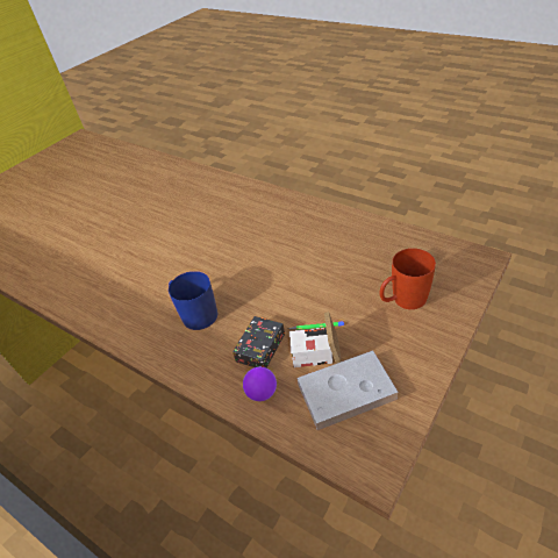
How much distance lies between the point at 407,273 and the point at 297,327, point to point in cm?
29
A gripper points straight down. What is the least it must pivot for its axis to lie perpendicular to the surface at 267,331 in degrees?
0
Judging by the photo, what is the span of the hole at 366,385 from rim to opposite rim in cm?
3
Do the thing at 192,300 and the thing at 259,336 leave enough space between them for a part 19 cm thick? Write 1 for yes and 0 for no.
0
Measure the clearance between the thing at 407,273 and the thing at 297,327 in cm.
10
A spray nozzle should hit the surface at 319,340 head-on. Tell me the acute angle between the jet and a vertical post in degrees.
0
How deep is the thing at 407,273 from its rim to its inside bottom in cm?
11
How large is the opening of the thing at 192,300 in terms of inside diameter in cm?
9
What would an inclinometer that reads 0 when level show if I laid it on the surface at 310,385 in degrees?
0
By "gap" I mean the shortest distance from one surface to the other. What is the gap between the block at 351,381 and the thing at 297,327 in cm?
11
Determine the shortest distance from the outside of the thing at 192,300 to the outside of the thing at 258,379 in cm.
19
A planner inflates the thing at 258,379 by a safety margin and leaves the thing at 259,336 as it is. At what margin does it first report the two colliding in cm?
2
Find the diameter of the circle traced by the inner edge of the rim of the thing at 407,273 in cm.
9
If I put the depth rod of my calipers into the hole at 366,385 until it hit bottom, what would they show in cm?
1
